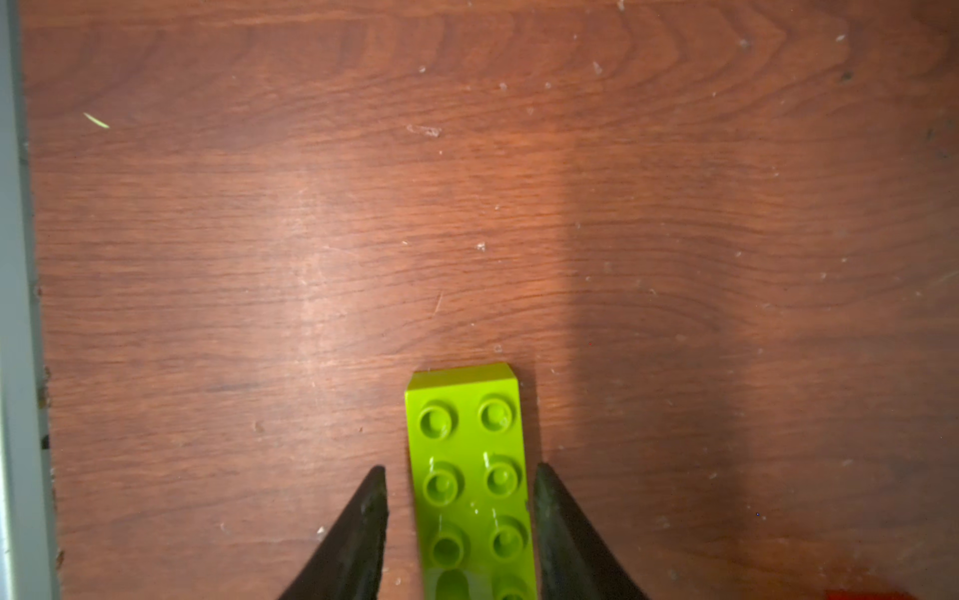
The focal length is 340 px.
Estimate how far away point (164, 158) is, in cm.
10.3
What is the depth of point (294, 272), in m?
0.11
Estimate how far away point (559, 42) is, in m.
0.10
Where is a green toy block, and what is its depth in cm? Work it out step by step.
Pixel: (464, 423)
Edge pixels: (414, 491), (526, 480)
Span in pixels = √((526 - 414)² + (491 - 480)²) = 113 px
Physical span ≈ 3.1 cm
Distance from the camera = focal length · physical span / span in pixels = 340 · 3.1 / 113 = 9.3 cm
